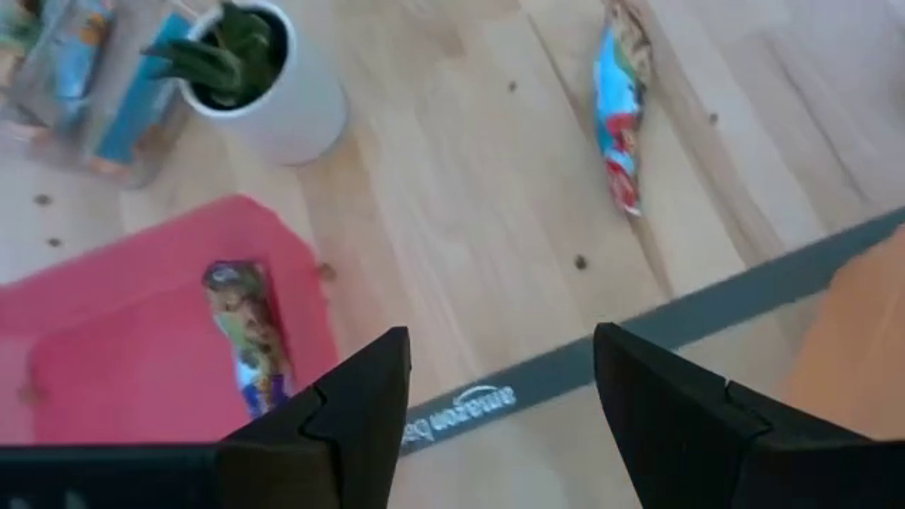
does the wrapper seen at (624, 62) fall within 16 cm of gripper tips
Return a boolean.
False
